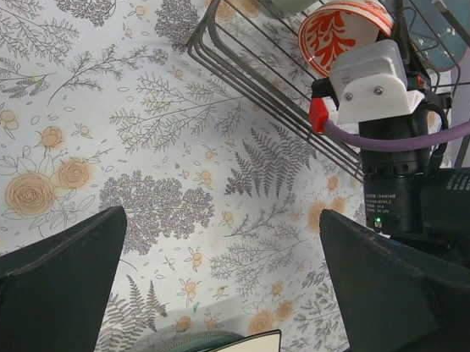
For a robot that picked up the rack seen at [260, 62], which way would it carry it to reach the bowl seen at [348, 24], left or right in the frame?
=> right
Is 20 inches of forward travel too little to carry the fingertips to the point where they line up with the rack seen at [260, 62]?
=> no
